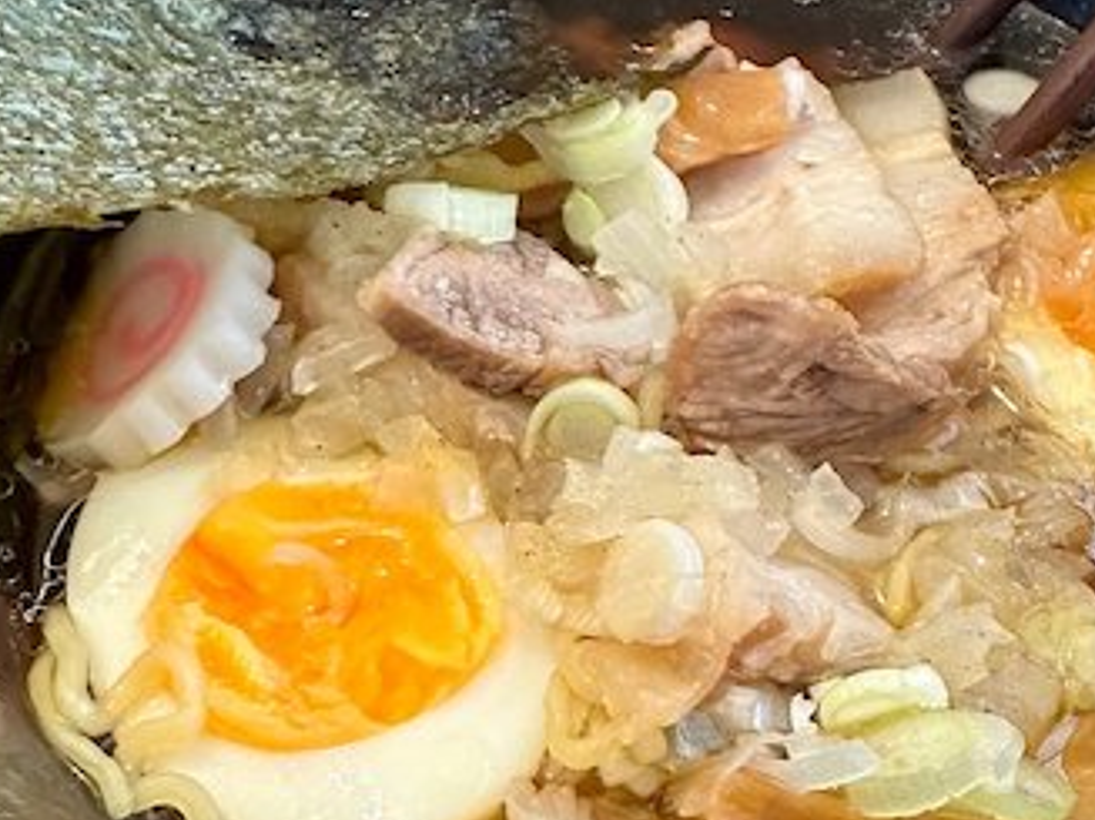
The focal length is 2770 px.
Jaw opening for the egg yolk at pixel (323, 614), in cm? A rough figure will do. approx. 3 cm
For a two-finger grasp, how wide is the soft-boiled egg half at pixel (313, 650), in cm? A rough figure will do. approx. 4 cm
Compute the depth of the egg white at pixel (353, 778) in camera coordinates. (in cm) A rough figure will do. approx. 26 cm
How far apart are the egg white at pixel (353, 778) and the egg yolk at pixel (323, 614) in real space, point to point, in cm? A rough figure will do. approx. 2 cm
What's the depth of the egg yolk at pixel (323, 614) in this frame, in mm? approx. 272 mm
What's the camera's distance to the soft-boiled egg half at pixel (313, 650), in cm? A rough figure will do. approx. 27 cm
